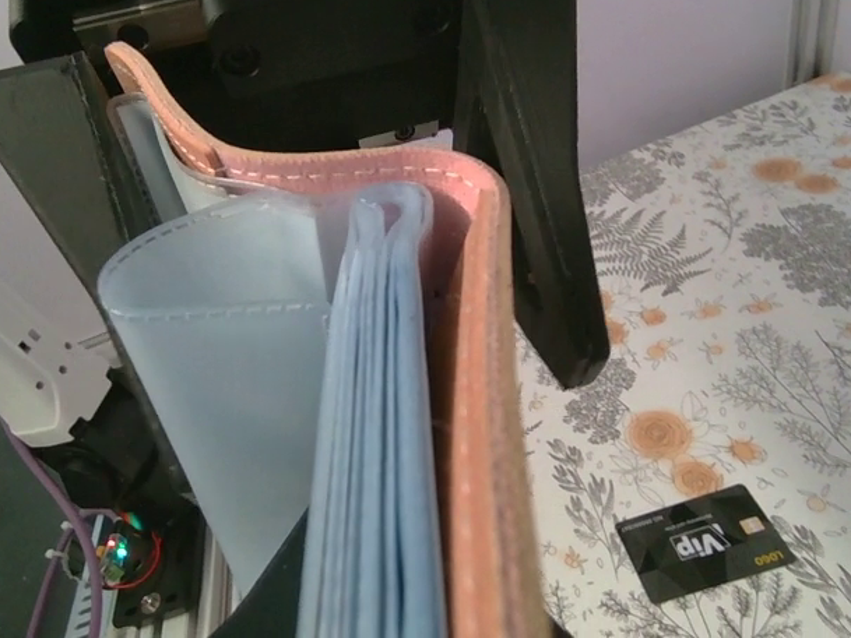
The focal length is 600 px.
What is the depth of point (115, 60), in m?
0.11
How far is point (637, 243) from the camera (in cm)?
56.9
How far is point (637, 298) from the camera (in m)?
0.52
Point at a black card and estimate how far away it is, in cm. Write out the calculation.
Pixel: (702, 543)
Edges: (632, 564), (770, 522)
Apparent size = sqrt((770 - 632)^2 + (564 - 522)^2) = 144 px
Physical size: about 8.5 cm
Depth = focal length * physical size / apparent size = 600 * 8.5 / 144 = 35.4 cm
